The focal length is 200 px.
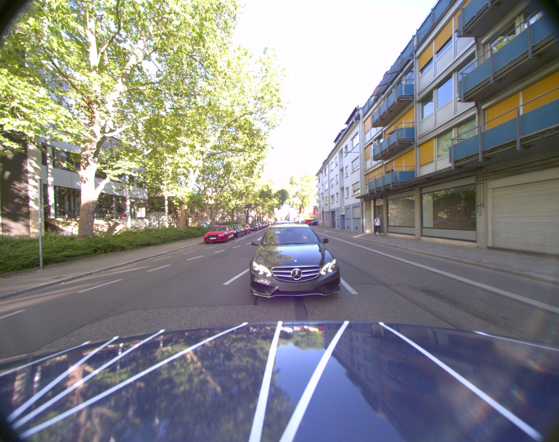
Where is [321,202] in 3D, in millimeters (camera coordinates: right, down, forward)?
(9157, -4543, 43721)

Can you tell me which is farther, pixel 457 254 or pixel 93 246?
pixel 93 246

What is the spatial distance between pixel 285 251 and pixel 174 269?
5.16m

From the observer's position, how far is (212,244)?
52.6 ft

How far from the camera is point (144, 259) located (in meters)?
9.71

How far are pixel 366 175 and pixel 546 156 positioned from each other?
1379 centimetres

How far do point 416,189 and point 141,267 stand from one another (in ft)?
52.1

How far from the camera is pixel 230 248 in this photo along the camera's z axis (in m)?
12.8

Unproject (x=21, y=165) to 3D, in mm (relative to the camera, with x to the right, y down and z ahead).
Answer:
(-16736, -3708, 12684)

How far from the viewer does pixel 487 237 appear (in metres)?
8.38

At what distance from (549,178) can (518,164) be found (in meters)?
1.03

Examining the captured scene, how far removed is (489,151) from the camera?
6883 mm

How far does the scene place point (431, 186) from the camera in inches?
453

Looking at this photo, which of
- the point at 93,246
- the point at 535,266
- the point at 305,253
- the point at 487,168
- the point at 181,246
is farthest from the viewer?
the point at 181,246

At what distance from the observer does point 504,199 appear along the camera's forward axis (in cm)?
772

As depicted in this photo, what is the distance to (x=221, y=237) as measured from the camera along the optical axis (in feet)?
50.5

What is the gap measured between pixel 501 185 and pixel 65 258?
17687mm

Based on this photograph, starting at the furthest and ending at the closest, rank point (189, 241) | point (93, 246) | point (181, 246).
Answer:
point (189, 241), point (181, 246), point (93, 246)

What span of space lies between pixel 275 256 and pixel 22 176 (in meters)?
18.9

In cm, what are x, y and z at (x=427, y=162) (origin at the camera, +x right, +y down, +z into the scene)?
(879, -361, 1171)

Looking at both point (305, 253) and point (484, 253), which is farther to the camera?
point (484, 253)

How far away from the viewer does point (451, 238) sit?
10.2 m

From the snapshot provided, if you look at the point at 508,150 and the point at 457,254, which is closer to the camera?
the point at 508,150
